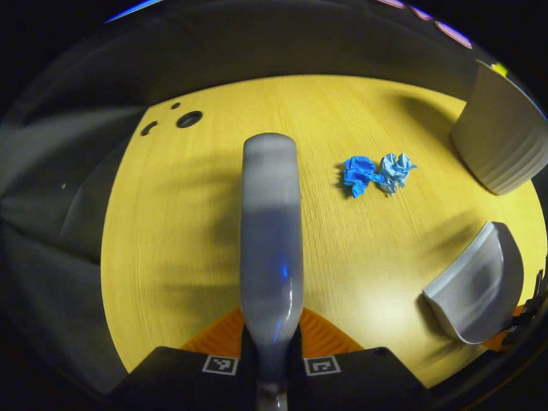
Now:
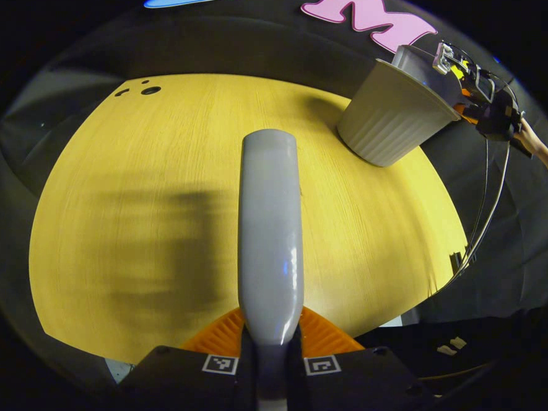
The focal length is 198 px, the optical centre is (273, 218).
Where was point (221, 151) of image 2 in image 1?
[366, 266]
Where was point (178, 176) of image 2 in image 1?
hidden
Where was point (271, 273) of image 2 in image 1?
moved
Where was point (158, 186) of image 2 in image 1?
hidden
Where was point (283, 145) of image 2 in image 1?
moved
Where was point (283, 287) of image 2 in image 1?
moved
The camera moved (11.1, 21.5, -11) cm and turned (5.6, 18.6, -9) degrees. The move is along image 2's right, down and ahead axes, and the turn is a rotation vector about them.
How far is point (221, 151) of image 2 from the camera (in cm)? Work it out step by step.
Match in image 1: (366, 266)
Lens distortion: too large to triangulate
Depth: about 31.1 cm
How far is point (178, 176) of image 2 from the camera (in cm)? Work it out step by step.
Match in image 1: hidden, so can't triangulate
Depth: about 26.7 cm
